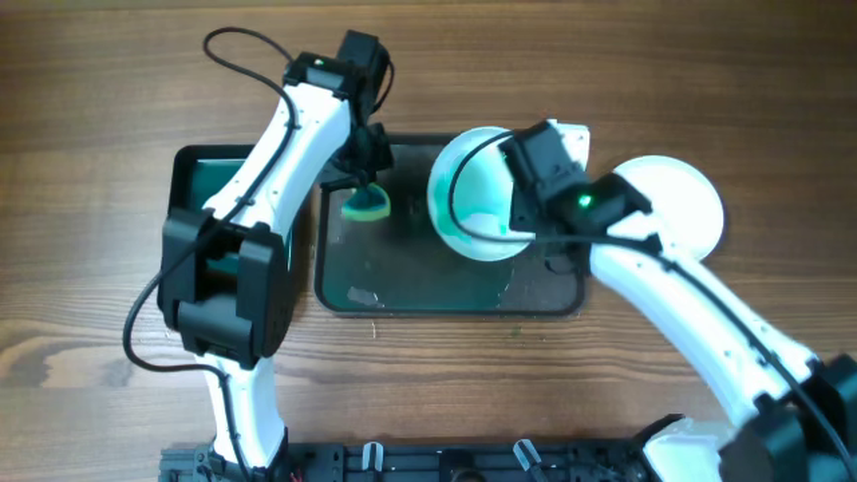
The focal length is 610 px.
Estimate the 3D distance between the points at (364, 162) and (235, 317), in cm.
31.6
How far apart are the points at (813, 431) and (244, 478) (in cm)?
55.7
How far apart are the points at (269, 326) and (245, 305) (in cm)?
2.9
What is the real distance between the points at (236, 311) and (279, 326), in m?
0.048
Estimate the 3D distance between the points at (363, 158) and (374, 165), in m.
0.029
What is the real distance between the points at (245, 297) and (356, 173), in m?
0.321
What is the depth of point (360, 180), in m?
0.794
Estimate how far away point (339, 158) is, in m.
0.734
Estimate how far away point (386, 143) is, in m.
0.787
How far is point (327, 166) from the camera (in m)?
0.778
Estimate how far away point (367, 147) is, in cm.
74.1
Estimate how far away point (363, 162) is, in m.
0.760
